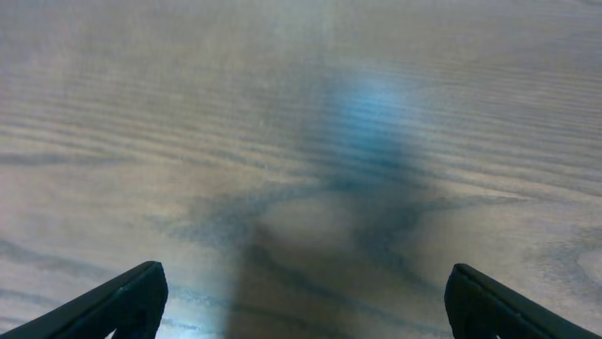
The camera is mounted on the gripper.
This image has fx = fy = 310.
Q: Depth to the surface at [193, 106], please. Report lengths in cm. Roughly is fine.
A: Its depth is about 21 cm.
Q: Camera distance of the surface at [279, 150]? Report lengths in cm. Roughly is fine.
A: It's about 20 cm away.
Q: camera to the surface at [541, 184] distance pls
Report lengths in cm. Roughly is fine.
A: 19 cm, roughly.
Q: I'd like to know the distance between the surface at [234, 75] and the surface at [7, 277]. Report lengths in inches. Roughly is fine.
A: 7 in
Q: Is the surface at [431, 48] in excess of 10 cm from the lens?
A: Yes
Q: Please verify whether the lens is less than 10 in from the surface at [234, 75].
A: Yes
